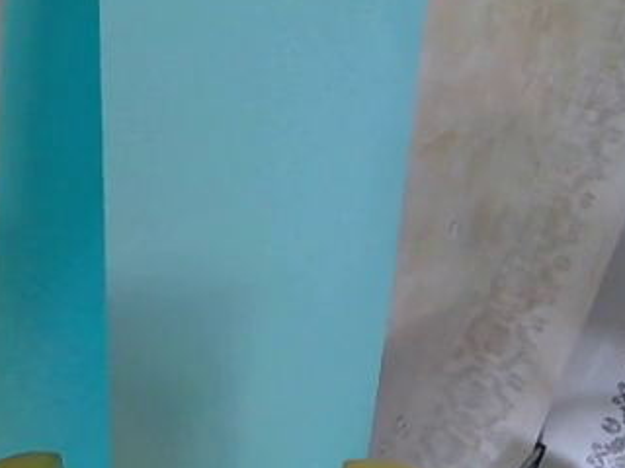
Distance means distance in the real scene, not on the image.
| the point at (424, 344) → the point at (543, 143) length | 94mm |
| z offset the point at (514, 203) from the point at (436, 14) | 124mm |
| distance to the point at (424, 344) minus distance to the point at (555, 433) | -471mm |
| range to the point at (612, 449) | 712mm |
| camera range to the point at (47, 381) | 98mm |
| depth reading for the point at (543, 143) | 300mm |
